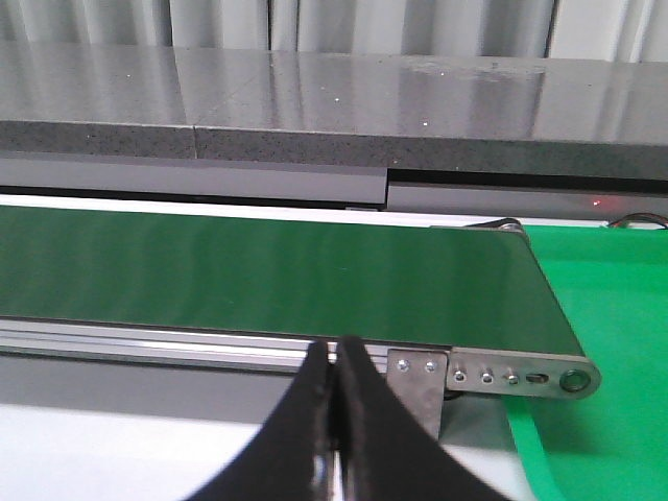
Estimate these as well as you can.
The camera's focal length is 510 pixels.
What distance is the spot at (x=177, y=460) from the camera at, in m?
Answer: Looks like 0.302 meters.
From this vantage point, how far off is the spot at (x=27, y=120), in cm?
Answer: Estimated at 58.3 centimeters.
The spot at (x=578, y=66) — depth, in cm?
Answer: Looks like 98.5 centimeters.
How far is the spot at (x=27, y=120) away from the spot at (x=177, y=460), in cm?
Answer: That's roughly 45.9 centimeters.
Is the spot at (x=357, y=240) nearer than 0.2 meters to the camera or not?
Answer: no
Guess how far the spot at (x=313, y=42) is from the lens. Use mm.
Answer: Roughly 1074 millimeters.
